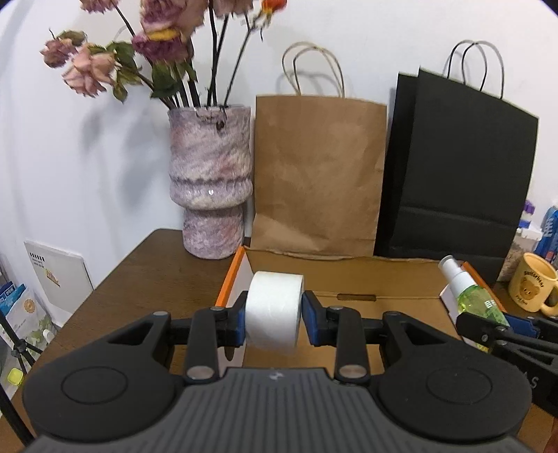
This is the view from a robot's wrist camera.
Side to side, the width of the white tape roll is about 0.026 m.
